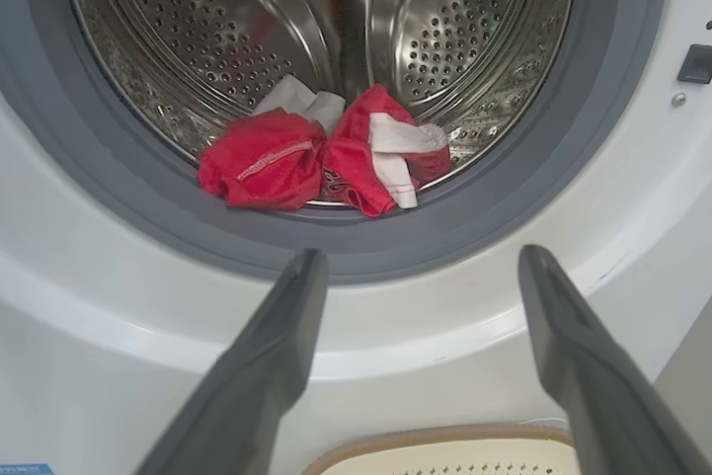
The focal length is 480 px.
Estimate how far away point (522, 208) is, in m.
0.315
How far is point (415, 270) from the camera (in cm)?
33.4
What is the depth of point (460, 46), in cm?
61.0
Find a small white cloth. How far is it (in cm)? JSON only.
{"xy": [397, 136], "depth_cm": 36.5}
